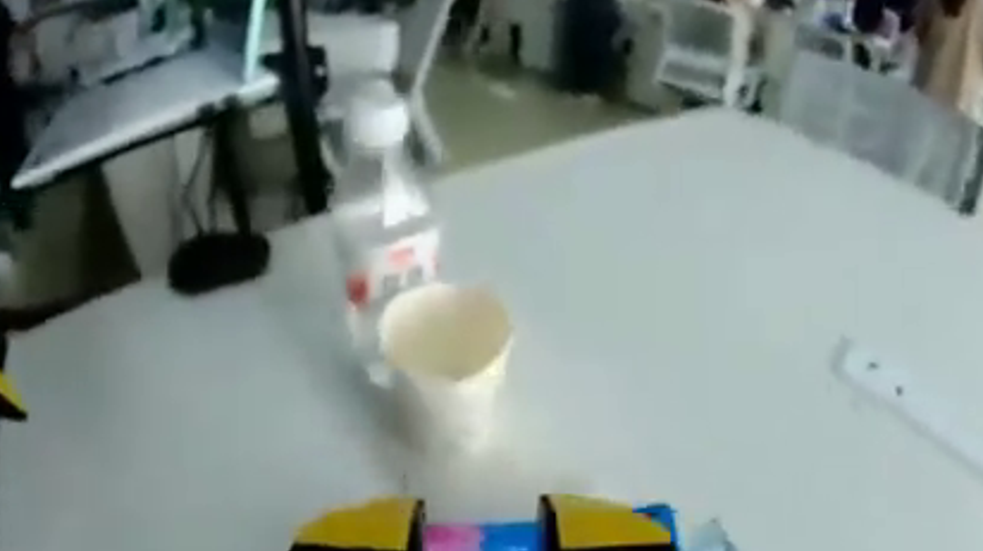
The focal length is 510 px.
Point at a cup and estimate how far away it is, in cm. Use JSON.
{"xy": [444, 332], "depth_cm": 25.8}
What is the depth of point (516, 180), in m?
0.560
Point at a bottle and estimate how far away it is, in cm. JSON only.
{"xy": [380, 201], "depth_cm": 24.4}
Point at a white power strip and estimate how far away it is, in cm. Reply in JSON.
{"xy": [862, 368], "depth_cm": 29.9}
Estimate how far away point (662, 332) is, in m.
0.349
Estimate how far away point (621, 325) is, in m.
0.357
